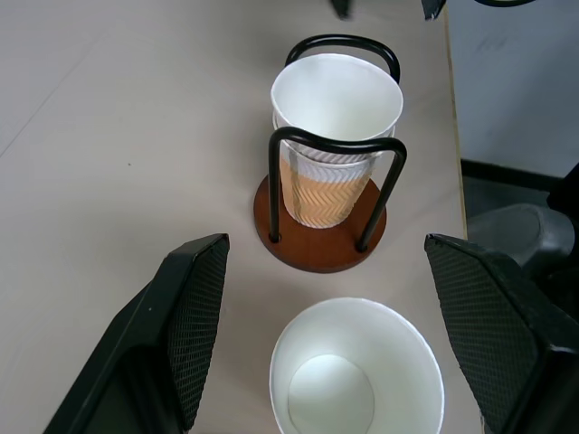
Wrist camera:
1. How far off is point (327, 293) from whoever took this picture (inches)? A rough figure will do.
10 in
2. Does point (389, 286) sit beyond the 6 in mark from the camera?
yes
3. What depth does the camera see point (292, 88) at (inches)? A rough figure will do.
9 in
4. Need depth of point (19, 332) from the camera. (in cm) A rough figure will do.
24 cm
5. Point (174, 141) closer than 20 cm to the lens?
no
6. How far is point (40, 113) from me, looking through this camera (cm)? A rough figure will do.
34 cm
